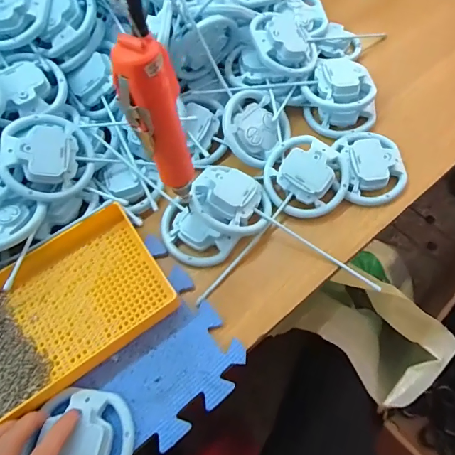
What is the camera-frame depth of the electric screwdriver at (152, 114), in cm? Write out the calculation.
Opposite edges: (133, 36), (176, 194)
Real size across the view ≈ 14.3 cm
Size in the image = √((176 − 133)² + (194 − 36)²) = 164 px
Focal length ≈ 410 px
Depth = focal length × real size / size in the image = 410 × 14.3 / 164 = 35.8 cm
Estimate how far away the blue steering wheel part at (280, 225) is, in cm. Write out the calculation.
Opposite edges: (196, 304), (341, 262)
Real size across the view ≈ 18.3 cm
Size in the image = √((341 − 196)² + (304 − 262)²) = 151 px
Depth = focal length × real size / size in the image = 410 × 18.3 / 151 = 49.7 cm
